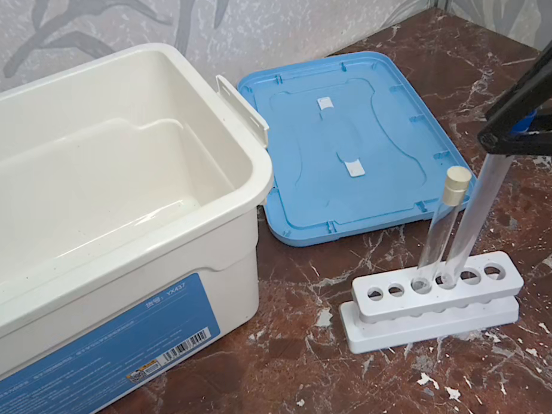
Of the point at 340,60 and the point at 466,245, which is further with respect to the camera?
the point at 340,60

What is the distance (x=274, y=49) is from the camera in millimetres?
689

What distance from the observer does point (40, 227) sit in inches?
16.82

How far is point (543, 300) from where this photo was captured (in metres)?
0.373

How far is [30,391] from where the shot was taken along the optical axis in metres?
0.267

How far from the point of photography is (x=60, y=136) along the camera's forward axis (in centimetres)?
39.5

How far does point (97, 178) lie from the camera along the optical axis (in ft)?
1.410

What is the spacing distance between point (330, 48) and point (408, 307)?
551mm

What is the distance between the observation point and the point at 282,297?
15.74 inches

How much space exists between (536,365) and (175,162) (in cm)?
39.9

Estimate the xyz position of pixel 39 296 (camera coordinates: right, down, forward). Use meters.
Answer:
(-0.126, 0.045, 0.215)

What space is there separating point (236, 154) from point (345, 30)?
55.3 centimetres

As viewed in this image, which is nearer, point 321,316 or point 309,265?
point 321,316

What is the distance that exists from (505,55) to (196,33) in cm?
48.9

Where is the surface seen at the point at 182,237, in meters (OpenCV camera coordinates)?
(-0.054, 0.017, 0.236)

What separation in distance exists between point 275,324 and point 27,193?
27.3 centimetres

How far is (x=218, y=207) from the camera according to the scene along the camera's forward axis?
0.247m

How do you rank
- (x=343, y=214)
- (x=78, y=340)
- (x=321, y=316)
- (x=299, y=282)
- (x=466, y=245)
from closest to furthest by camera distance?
(x=78, y=340) → (x=466, y=245) → (x=321, y=316) → (x=299, y=282) → (x=343, y=214)

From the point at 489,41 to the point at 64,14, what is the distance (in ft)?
2.111

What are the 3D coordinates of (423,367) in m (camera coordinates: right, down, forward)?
(0.129, 0.131, 0.341)

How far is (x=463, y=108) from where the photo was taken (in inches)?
22.72

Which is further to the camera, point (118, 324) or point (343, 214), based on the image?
point (343, 214)

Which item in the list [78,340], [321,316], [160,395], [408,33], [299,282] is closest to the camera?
[78,340]
